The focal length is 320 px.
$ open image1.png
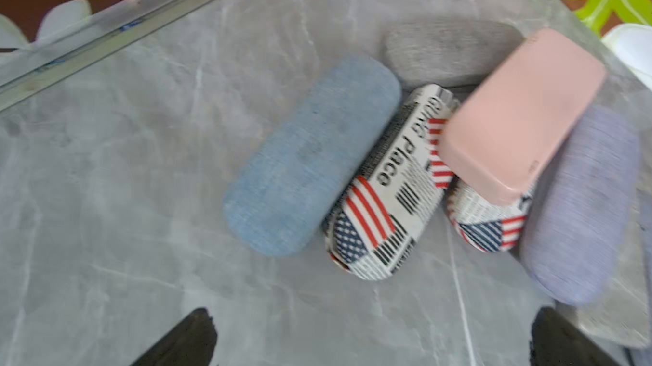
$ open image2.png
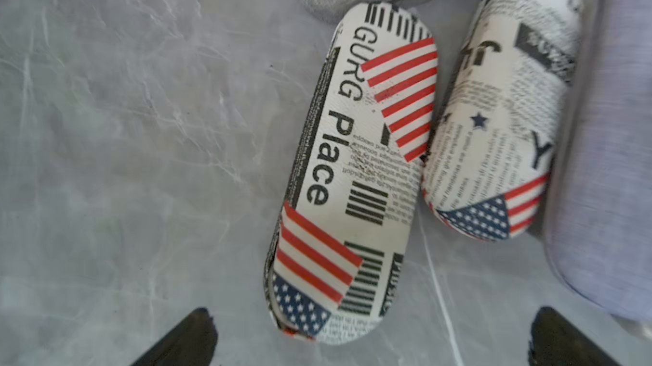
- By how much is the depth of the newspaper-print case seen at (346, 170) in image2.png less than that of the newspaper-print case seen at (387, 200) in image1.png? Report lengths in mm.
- 74 mm.
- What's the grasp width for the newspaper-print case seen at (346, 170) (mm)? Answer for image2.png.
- 62 mm.
